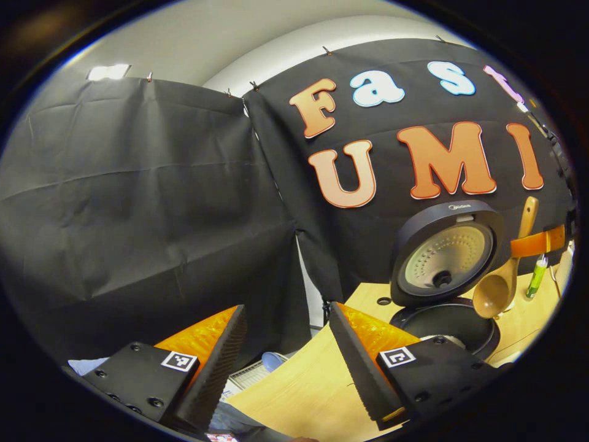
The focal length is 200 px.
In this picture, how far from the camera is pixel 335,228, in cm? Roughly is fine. 102cm, roughly.
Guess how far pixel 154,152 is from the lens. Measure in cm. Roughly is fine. Maybe 54cm.
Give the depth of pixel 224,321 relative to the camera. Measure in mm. Around 108mm.
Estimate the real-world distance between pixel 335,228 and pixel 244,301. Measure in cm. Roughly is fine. Around 62cm, point to point.
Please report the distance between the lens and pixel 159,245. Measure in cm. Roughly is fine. Close to 52cm.
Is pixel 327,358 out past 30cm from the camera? Yes.
